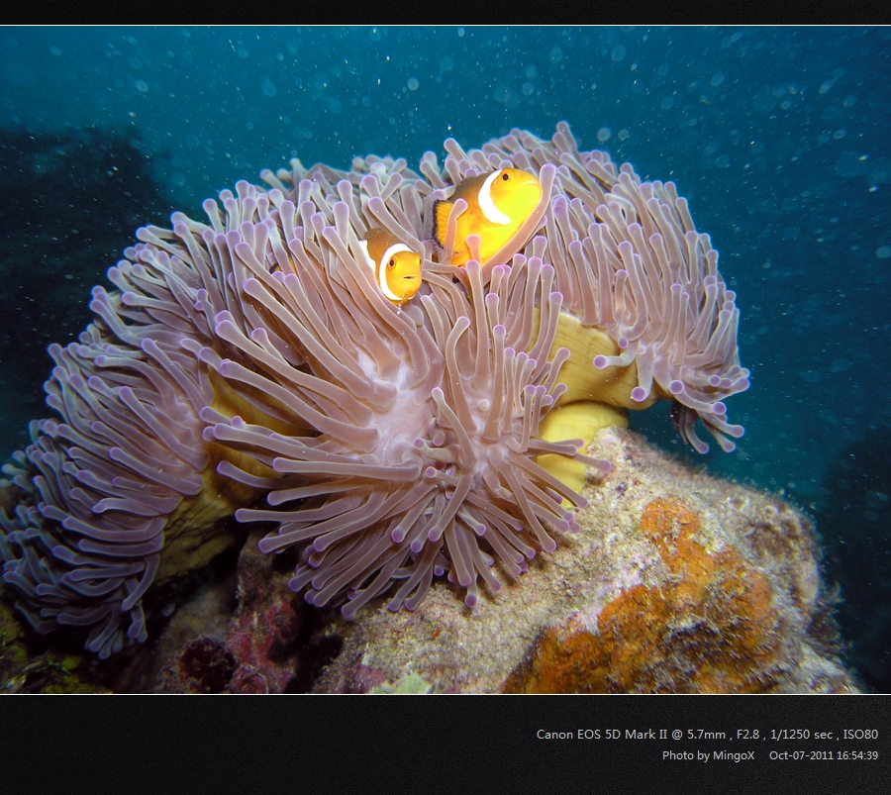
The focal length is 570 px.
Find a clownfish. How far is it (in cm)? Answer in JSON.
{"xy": [487, 211], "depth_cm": 37.7}
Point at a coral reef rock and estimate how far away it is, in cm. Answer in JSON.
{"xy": [626, 603], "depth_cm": 35.7}
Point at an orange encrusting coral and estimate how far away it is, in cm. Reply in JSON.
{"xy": [668, 626], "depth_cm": 35.0}
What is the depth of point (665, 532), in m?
0.363
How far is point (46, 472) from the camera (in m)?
0.461
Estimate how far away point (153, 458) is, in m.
0.415
